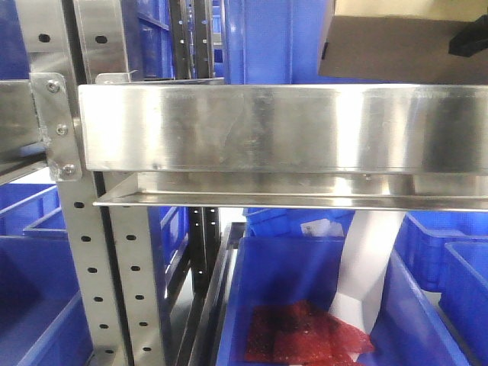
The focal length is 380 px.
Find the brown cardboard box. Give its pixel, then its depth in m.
(390, 49), 0.379 m
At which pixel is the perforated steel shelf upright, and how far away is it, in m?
(116, 282), 0.516 m
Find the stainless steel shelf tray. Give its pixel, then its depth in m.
(361, 146), 0.293 m
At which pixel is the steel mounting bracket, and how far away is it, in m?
(52, 104), 0.422 m
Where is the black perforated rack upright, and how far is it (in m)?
(191, 22), 1.030 m
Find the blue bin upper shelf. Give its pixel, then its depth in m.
(267, 42), 0.534 m
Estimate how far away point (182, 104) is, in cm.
29.4
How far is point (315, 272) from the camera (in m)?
0.909
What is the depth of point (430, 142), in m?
0.288
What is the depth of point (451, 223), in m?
1.330
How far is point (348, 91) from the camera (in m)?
0.283
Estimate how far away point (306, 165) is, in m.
0.299
